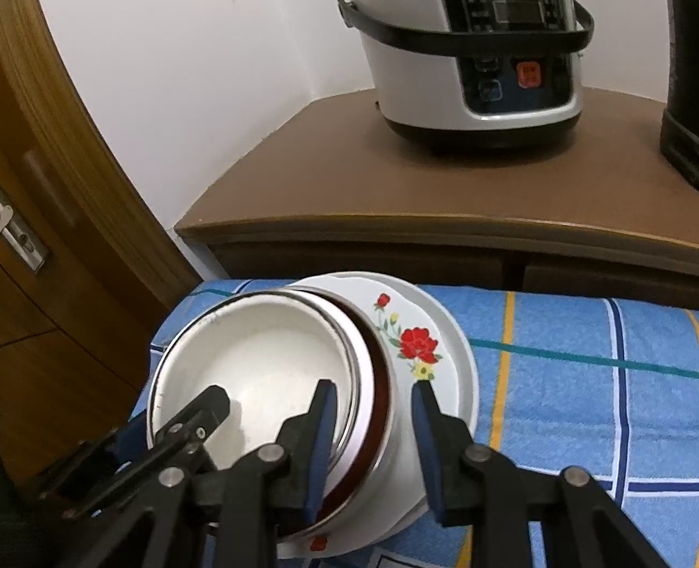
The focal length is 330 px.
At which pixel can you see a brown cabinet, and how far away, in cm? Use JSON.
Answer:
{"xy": [488, 207], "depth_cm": 21.9}

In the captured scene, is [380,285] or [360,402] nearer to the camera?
[360,402]

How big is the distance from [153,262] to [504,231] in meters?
0.364

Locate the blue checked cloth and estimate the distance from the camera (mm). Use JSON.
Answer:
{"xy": [623, 413], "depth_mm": 133}

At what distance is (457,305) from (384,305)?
0.059 meters

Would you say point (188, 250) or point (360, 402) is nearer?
point (360, 402)

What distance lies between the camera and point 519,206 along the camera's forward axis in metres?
0.212

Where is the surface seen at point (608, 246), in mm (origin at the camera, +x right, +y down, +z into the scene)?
(181, -30, 180)

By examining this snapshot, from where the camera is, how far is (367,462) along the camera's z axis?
0.105 metres

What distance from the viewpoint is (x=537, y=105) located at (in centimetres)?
20.4

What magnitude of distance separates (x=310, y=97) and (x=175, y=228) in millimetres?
388

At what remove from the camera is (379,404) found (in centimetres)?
11.7

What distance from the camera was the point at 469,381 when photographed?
178 mm

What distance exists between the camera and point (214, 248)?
38.7cm

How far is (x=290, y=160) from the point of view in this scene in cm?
38.6

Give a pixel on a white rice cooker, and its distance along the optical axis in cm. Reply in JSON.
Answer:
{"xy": [466, 39], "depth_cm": 17.5}

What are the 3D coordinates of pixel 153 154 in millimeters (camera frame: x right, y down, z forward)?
(-233, -156, 322)

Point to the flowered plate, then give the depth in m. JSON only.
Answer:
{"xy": [423, 343], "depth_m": 0.176}

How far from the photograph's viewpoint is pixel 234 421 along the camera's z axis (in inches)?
6.38

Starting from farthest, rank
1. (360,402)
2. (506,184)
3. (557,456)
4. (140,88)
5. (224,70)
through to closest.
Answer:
(224,70), (140,88), (506,184), (557,456), (360,402)

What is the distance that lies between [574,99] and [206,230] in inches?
15.52
